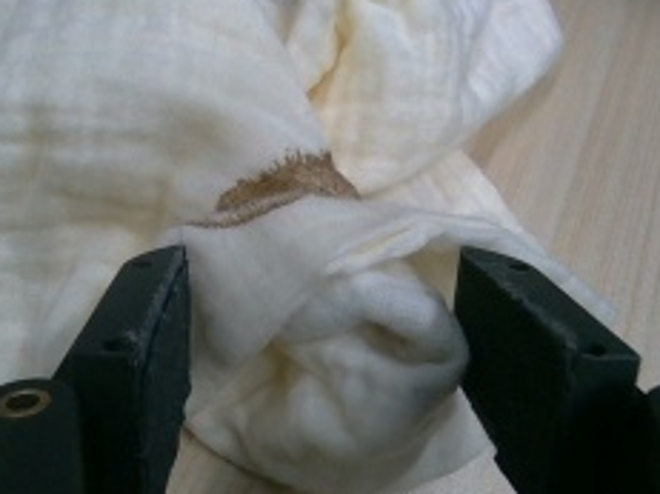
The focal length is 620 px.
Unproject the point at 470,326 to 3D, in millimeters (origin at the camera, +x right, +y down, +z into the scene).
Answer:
(20, 12, 93)

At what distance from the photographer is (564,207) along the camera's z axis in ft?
0.559

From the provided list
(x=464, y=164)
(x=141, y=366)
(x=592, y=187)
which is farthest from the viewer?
(x=592, y=187)

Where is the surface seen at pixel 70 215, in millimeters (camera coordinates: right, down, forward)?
(-42, -5, 97)

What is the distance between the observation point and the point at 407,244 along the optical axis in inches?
3.63

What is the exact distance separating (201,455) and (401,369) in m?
0.048

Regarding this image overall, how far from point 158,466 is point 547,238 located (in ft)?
0.396

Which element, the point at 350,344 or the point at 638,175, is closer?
the point at 350,344

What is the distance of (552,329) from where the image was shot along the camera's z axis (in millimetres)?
75

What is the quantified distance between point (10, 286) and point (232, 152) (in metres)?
0.043

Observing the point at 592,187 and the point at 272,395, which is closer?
the point at 272,395

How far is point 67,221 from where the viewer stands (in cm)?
9.7

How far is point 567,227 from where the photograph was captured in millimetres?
167

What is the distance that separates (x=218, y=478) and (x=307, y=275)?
0.053 m

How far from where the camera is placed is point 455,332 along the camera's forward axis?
0.303 ft

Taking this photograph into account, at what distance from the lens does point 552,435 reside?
7.4 cm

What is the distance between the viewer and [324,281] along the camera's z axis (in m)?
0.087

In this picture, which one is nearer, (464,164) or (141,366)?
(141,366)

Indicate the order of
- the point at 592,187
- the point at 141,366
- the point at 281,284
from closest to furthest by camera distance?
the point at 141,366 < the point at 281,284 < the point at 592,187

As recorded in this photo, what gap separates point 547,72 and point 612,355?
14.4cm

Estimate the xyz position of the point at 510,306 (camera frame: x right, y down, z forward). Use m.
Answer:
(0.023, 0.008, 0.083)

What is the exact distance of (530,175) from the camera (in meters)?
0.173

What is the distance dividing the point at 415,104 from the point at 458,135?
0.020 metres
